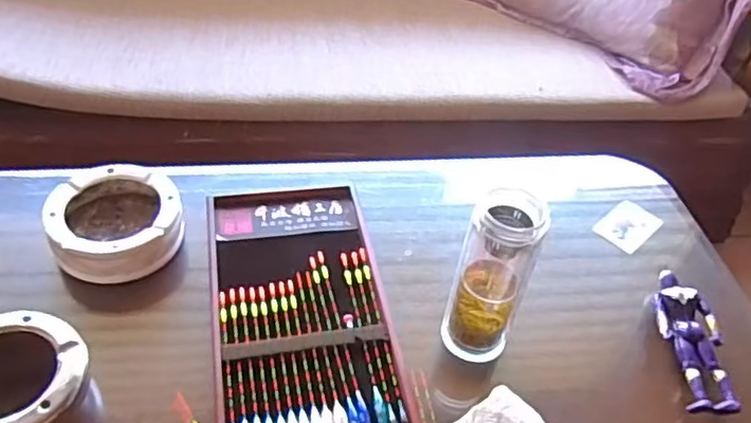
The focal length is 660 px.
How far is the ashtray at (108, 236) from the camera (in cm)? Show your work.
Edges: (42, 223), (185, 223)
Physical size ≈ 16.2 cm
Apparent size = 185 − 42 = 143 px
Distance from the camera = focal length × physical size / apparent size = 660 × 16.2 / 143 = 74.8 cm
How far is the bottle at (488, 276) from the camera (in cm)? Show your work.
Edges: (522, 189), (459, 357)
Physical size ≈ 17.7 cm
Apparent size = √((522 − 459)² + (357 − 189)²) = 179 px
Distance from the camera = focal length × physical size / apparent size = 660 × 17.7 / 179 = 65.3 cm
